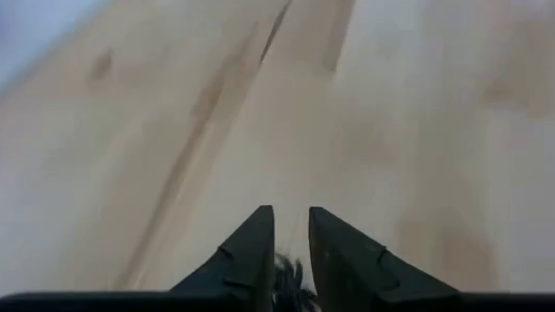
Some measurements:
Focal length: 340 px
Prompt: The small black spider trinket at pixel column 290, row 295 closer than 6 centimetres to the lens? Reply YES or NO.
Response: NO

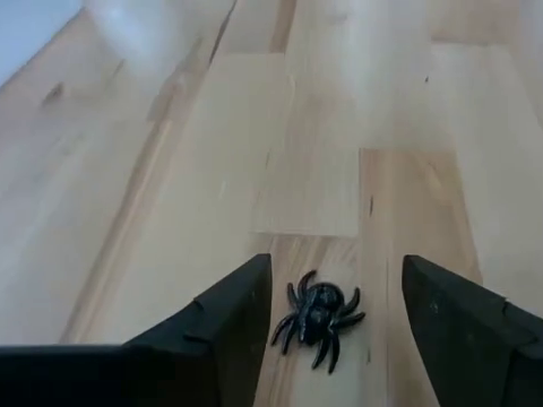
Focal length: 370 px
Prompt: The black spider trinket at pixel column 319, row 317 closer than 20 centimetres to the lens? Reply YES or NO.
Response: YES

